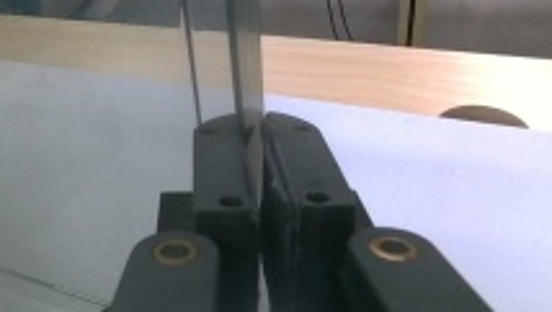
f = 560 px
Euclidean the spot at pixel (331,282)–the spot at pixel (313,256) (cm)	0.5
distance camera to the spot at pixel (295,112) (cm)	31.3
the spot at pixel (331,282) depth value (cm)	8.2
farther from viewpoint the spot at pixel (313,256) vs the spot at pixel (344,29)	spot at pixel (344,29)
